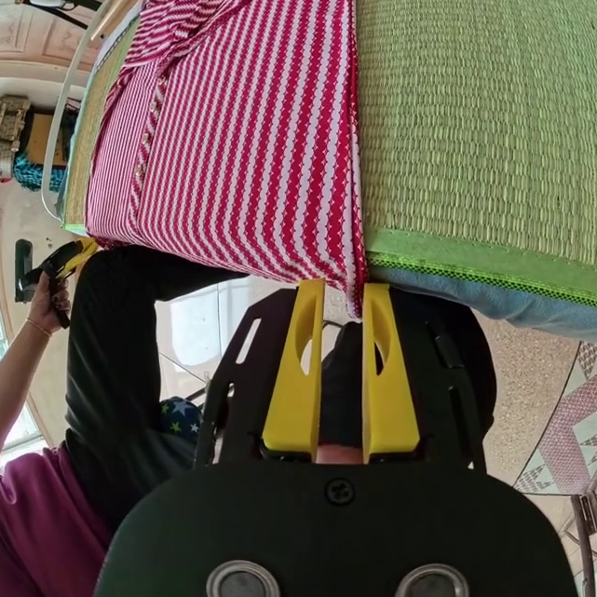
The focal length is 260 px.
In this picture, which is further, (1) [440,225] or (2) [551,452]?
(2) [551,452]

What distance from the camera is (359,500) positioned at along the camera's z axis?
4.3cm

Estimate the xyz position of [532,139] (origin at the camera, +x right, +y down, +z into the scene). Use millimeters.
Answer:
(139, -99, 98)

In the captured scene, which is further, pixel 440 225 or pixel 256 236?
pixel 256 236

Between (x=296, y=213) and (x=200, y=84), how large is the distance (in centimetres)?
25.3

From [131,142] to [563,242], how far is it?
586 mm

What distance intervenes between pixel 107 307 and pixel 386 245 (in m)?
0.53

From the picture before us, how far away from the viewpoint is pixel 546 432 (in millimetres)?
554

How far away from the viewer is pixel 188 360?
1772mm

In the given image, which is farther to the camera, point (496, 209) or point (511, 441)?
point (511, 441)

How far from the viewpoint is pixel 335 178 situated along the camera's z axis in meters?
0.17

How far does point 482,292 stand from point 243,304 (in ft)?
4.14

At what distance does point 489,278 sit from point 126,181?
523 mm

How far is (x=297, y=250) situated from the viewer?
19.8 centimetres

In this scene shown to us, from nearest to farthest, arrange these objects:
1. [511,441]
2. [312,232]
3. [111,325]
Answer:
[312,232] < [111,325] < [511,441]

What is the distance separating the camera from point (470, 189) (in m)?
0.13

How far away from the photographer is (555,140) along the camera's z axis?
89mm

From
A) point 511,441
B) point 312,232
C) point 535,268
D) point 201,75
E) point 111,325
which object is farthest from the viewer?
point 511,441

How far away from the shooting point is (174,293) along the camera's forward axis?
2.138 feet

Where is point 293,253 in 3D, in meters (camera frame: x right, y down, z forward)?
(-0.004, -0.035, 0.204)

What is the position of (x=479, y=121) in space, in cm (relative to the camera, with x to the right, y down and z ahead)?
(11.0, -11.3, 11.5)

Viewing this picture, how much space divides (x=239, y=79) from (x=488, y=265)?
29.2 cm

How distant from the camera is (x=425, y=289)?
16.0 cm
